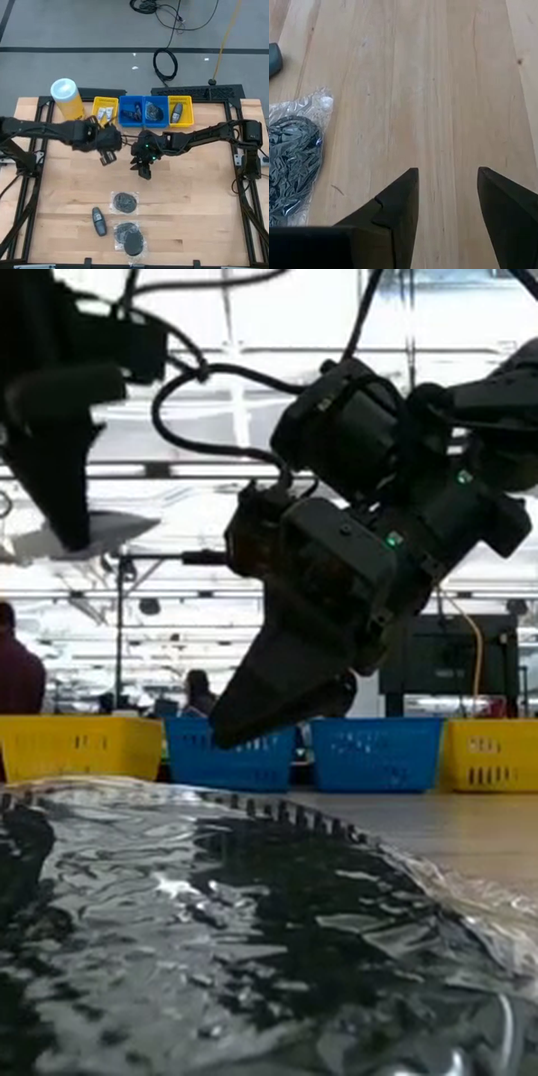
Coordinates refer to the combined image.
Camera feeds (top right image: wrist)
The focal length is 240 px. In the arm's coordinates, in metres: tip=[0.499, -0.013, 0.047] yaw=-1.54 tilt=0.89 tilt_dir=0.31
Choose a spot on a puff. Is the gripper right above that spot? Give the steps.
Puff: at (274, 171)
Going straight down, the gripper lands at: (463, 197)
Offset right in the image ~ -0.148 m
Offset up in the image ~ 0.029 m
Image right, in the arm's axes = (cos(yaw), sin(yaw)) = (cos(-1.54), sin(-1.54)) = (0.031, -1.000)
Image up, in the arm's axes = (-sin(yaw), cos(yaw)) = (1.000, 0.031)
Move = offset right * image right + offset up * image up = -0.148 * (0.031, -1.000) + 0.029 * (1.000, 0.031) = (0.024, 0.149) m
New position = tip + move = (0.499, -0.013) + (0.024, 0.149) = (0.523, 0.136) m
Distance to move = sqrt(0.024**2 + 0.149**2) = 0.151 m
Lined up (within 0.02 m)? 0.151 >= 0.02, so no
